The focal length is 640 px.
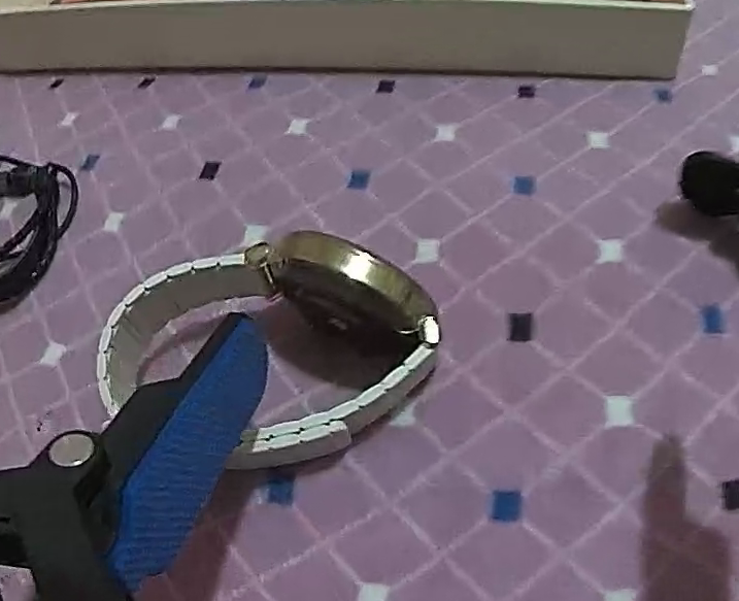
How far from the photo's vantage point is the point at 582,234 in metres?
0.181

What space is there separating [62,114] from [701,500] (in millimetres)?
269

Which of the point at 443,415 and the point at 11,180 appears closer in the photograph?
the point at 443,415

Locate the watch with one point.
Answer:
(297, 314)

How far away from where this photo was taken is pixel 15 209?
0.214 meters

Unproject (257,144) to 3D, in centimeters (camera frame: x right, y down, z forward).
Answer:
(-4.1, -5.3, 22.0)

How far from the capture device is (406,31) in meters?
0.222

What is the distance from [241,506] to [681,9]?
21.6 cm

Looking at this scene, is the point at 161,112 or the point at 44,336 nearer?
the point at 44,336

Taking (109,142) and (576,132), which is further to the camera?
(109,142)

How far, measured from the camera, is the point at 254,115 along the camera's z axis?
229 mm

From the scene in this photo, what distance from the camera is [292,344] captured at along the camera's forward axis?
0.569ft

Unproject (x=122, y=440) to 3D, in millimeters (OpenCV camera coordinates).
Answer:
(-37, 22, 88)

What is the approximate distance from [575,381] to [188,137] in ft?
0.525

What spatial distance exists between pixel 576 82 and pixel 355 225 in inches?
4.13

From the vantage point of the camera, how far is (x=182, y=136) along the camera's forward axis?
0.227 meters

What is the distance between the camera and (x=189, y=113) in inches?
9.22

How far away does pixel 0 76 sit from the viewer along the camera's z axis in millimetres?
275
